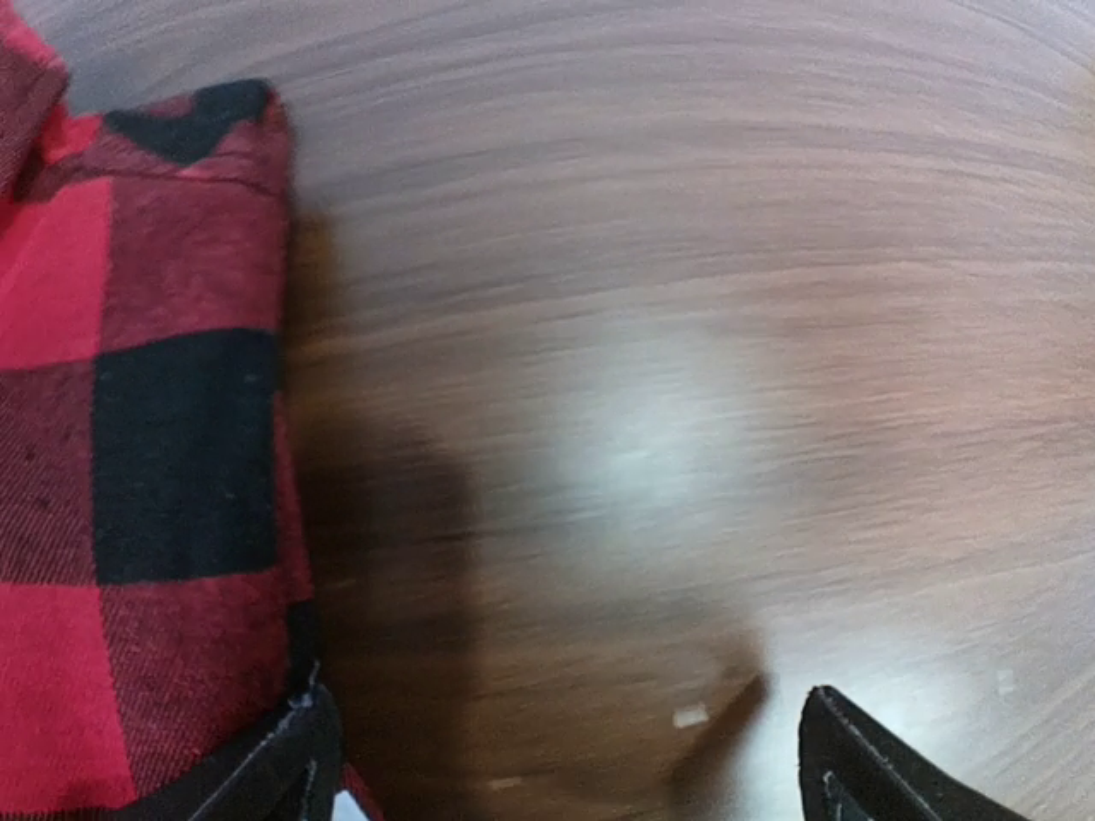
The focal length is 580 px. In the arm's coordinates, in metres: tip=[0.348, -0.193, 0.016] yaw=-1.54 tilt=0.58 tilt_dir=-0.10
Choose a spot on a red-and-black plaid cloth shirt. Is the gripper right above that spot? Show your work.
Red-and-black plaid cloth shirt: at (154, 428)
Going straight down, the gripper lands at: (565, 716)
Gap right in the image ≈ -0.071 m
Gap up in the image ≈ 0.049 m
Image right, in the arm's axes = (cos(yaw), sin(yaw)) = (cos(-1.54), sin(-1.54)) = (0.031, -1.000)
Image up, in the arm's axes = (-sin(yaw), cos(yaw)) = (1.000, 0.031)
Move = gap right × image right + gap up × image up = -0.071 × (0.031, -1.000) + 0.049 × (1.000, 0.031) = (0.047, 0.073) m
New position = tip + move = (0.348, -0.193) + (0.047, 0.073) = (0.395, -0.120) m
Distance to move = √(0.047² + 0.073²) = 0.087 m
Lined up (within 0.02 m)? 0.087 ≥ 0.02, so no
